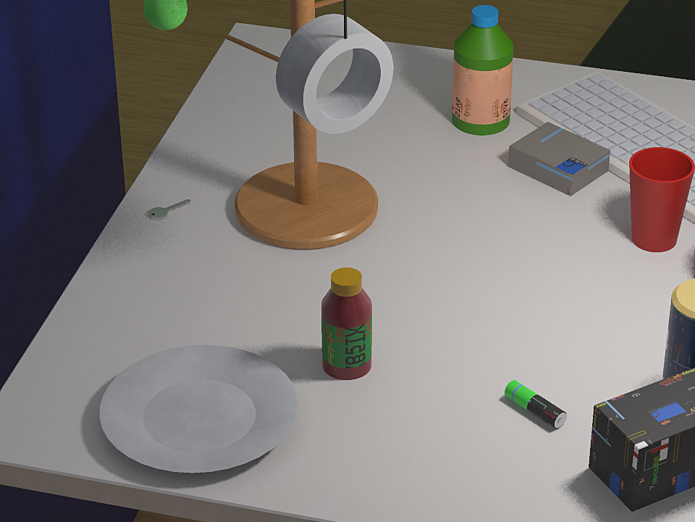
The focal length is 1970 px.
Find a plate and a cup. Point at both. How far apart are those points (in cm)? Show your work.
Plate: pixel (198, 409), depth ≈ 189.1 cm
Cup: pixel (658, 196), depth ≈ 205.3 cm
Difference in the image plane ≈ 51.1 cm
Depth difference = 205.3 - 189.1 = 16.2 cm
Straight-line distance = sqrt(difference in the image plane^2 + depth difference^2) = sqrt(51.1^2 + 16.2^2) = 53.6 cm
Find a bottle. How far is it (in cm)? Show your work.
Location: (347, 327)
Edge pixels: (346, 267), (346, 379)
Apparent size = 379 - 267 = 112 px
True size ≈ 11.4 cm
Distance from the camera = focal length * true size / apparent size = 1970 * 11.4 / 112 = 200.5 cm
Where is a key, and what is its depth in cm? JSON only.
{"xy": [164, 212], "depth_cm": 216.4}
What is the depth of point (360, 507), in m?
1.78
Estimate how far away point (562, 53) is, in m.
4.15
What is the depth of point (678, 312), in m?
1.83
